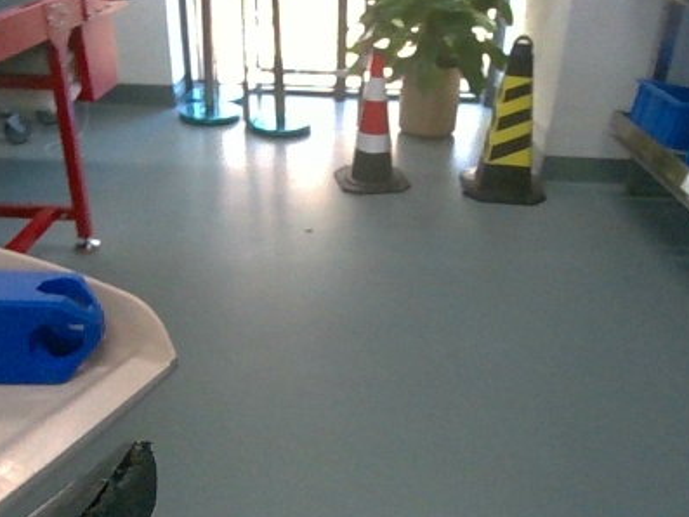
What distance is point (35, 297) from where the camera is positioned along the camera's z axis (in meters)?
0.320

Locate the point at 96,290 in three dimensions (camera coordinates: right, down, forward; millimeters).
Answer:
(-129, 17, 365)

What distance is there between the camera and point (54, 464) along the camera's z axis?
0.284 metres

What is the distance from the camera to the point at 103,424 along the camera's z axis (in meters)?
0.310

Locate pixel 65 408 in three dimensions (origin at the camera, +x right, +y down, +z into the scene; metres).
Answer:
(-0.124, 0.067, 0.310)

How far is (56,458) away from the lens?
28.5 cm

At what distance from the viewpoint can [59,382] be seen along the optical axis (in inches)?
13.11

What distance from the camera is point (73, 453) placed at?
294mm

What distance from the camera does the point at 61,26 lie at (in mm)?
2071

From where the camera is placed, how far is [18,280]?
0.340 m

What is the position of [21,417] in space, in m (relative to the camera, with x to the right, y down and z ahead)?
(-0.145, 0.072, 0.312)

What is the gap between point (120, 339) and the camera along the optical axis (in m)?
0.357
